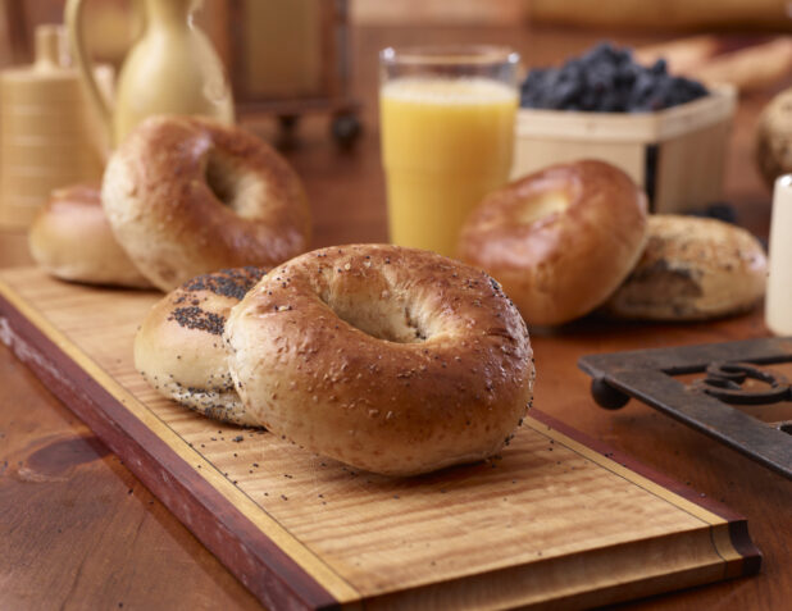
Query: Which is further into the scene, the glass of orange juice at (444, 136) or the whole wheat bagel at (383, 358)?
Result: The glass of orange juice, I'd say.
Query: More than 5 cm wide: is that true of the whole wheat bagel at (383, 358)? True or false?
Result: true
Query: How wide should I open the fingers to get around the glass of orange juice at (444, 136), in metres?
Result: Something like 0.074 m.
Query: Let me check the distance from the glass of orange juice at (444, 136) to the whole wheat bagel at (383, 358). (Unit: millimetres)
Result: Around 333 mm, point to point.
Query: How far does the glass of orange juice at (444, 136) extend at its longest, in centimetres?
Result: Approximately 11.6 cm.
